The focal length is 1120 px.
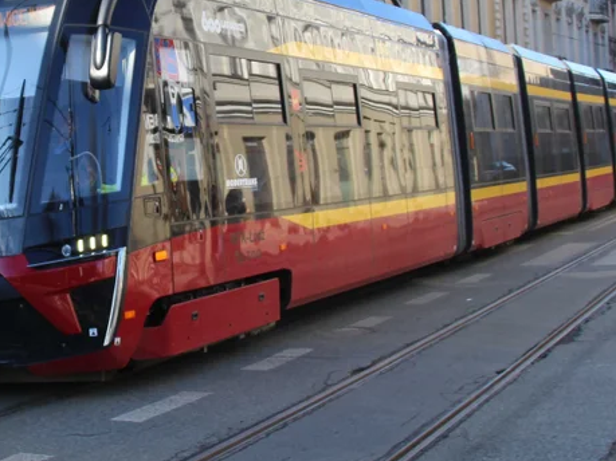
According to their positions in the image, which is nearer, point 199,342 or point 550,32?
point 199,342

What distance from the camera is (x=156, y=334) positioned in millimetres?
7916

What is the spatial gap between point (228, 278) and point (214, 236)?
398 mm

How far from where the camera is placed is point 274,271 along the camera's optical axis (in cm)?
952

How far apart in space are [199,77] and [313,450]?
3.38m

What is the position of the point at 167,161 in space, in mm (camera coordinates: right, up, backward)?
(-1012, 496, -8024)

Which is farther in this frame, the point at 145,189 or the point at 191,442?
the point at 145,189

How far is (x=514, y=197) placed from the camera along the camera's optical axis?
17.4m

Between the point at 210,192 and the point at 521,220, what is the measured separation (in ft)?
33.2

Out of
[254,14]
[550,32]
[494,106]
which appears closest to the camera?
[254,14]

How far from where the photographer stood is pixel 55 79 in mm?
7400

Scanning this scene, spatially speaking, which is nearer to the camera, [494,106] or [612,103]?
[494,106]

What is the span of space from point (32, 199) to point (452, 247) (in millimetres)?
8156

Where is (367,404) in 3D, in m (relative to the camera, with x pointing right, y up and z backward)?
(0.37, -1.13, -7.57)

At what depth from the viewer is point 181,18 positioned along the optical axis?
333 inches

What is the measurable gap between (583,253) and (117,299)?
10921mm

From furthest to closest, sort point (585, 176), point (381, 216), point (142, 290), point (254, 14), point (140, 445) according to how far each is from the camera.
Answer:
1. point (585, 176)
2. point (381, 216)
3. point (254, 14)
4. point (142, 290)
5. point (140, 445)

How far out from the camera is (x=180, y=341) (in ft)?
26.6

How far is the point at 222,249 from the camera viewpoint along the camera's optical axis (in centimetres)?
865

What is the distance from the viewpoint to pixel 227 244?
28.7 ft

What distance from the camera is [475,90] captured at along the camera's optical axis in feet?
52.5

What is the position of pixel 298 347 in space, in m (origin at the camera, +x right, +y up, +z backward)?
(-0.09, -1.00, -9.80)

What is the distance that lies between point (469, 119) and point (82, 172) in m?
8.95
